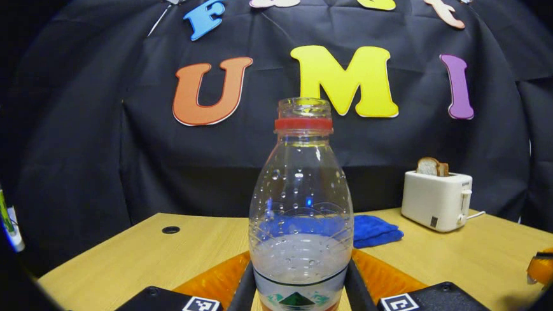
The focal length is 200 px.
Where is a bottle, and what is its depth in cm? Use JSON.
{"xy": [301, 216], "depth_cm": 9.0}
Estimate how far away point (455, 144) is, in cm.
58.2
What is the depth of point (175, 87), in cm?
56.3
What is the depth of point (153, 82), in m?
0.54
